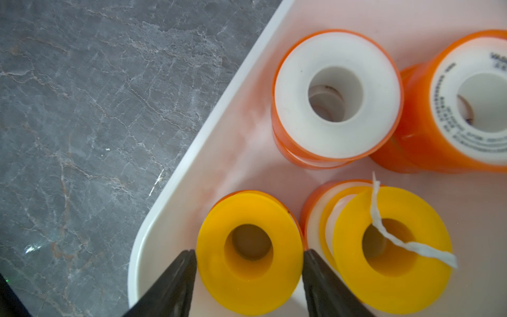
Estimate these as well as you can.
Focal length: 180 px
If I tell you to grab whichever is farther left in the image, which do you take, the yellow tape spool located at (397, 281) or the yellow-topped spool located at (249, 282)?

the yellow-topped spool

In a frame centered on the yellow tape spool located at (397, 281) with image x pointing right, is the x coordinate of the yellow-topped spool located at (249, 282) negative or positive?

negative

